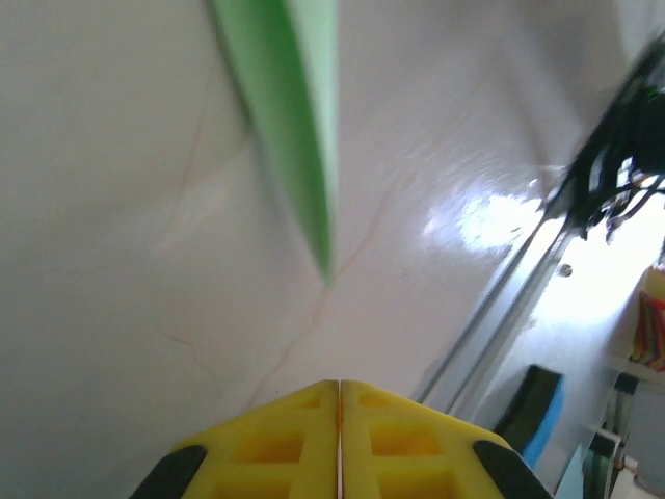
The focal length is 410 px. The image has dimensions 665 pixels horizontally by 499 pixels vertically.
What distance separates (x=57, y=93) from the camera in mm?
64

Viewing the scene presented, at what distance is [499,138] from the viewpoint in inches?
6.87

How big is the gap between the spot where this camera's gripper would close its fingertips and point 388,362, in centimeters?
6.0

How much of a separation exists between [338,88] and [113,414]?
0.295 feet

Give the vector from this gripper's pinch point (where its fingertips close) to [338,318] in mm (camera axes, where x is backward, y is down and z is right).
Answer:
(-30, -14, 0)

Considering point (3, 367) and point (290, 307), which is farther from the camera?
point (290, 307)

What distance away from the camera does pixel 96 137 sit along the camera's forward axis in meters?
0.069

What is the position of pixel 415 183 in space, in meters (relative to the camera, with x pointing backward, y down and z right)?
(-0.137, -0.022, 0.028)

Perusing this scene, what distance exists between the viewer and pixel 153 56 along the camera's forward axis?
0.072 metres

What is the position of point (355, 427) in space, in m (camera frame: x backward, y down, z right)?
(-0.069, 0.030, 0.004)

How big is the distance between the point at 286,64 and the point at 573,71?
206 millimetres

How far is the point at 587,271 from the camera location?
1.103 ft

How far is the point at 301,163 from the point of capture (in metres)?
0.088

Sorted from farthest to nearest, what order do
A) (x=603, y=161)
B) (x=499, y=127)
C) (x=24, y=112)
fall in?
(x=603, y=161)
(x=499, y=127)
(x=24, y=112)

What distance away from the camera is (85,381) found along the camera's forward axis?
0.249ft

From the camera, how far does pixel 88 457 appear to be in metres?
0.080

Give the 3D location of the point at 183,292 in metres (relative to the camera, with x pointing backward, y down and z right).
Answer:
(-0.086, 0.009, -0.032)

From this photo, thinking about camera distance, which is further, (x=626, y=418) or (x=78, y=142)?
(x=626, y=418)

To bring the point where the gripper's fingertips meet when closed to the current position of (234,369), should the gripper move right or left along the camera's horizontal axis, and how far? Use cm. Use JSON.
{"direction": "left", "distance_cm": 2.6}

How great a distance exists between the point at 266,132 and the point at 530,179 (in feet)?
0.554

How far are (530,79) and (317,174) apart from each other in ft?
0.479

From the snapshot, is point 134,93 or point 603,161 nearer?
point 134,93

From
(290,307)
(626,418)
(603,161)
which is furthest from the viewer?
(626,418)

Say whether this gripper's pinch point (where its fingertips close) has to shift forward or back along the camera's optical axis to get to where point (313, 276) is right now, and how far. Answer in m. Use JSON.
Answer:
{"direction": "forward", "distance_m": 0.019}

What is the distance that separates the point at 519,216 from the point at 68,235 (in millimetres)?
199

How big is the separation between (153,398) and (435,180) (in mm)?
111

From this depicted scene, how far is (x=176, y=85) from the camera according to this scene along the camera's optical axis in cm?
7.6
